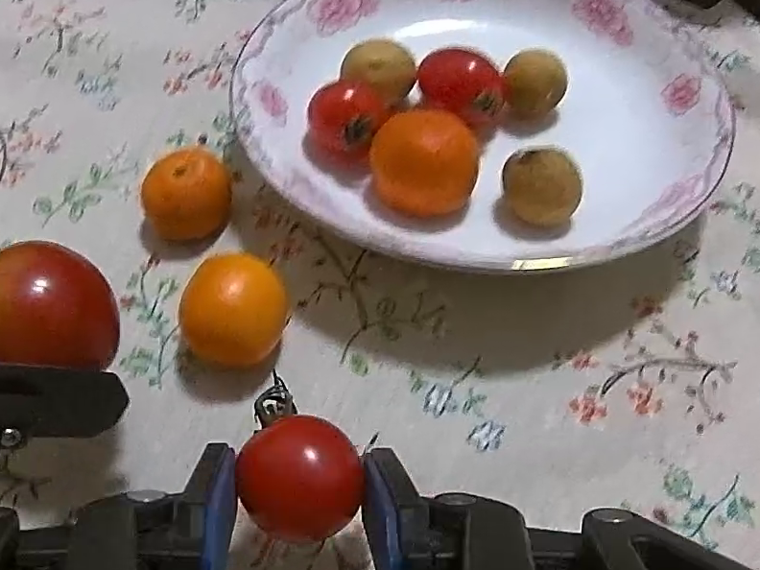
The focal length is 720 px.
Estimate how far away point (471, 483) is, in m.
0.19
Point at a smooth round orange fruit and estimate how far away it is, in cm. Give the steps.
Pixel: (424, 157)
Edge pixels: (369, 162), (479, 162)
Size in the image = 479 - 369 = 110 px
Physical size ≈ 3.6 cm
Distance from the camera = focal length · physical size / size in the image = 720 · 3.6 / 110 = 23.6 cm
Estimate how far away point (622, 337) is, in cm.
20.7
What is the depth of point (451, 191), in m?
0.22
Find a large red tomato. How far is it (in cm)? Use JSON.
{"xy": [40, 304], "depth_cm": 16.4}
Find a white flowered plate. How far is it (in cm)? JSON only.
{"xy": [643, 118], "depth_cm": 24.7}
